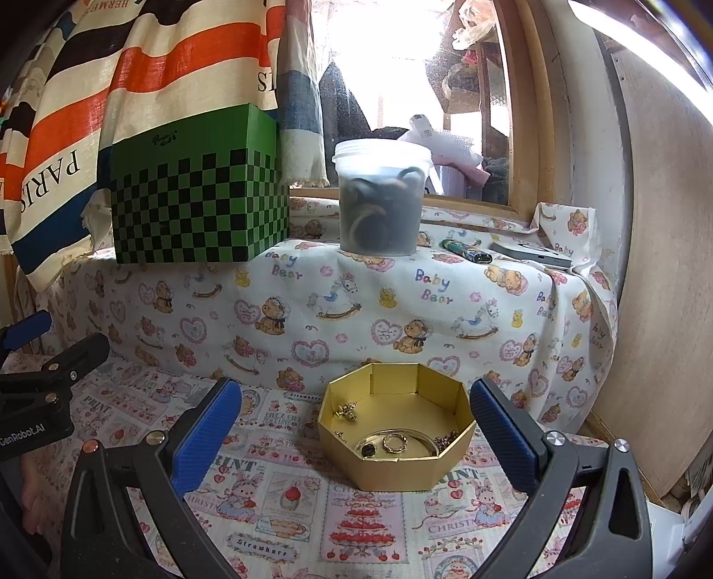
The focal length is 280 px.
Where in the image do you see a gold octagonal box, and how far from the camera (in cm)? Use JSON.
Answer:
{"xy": [403, 463], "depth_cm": 15.1}

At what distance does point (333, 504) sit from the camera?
151 mm

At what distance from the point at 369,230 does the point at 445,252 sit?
91mm

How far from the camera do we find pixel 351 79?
572mm

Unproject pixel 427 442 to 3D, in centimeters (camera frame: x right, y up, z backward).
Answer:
(6.0, -12.1, -20.5)

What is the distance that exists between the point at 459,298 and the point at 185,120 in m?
0.292

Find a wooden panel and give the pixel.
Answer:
[660, 290]

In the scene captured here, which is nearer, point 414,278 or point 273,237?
point 414,278

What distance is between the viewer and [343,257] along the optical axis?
23.3 cm

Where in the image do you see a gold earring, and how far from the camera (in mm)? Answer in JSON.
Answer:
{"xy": [346, 411], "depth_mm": 241}

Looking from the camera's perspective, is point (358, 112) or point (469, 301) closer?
point (469, 301)

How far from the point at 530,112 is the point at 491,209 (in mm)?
198

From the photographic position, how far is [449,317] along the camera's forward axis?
239 mm

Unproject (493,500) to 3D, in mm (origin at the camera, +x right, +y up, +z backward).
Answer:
(101, -149, -143)

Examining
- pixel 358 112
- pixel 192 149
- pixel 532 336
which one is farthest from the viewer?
pixel 358 112

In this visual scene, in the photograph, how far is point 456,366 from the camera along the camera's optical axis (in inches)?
10.40

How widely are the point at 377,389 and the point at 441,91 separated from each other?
100.1 centimetres

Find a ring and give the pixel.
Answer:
[395,443]

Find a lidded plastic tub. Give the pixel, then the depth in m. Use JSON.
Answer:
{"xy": [381, 196], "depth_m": 0.227}

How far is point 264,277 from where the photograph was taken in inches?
9.33

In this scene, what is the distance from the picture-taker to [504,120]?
29.13 inches

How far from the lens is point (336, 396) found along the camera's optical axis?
242mm

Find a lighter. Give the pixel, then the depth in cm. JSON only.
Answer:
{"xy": [466, 252], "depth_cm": 25.9}
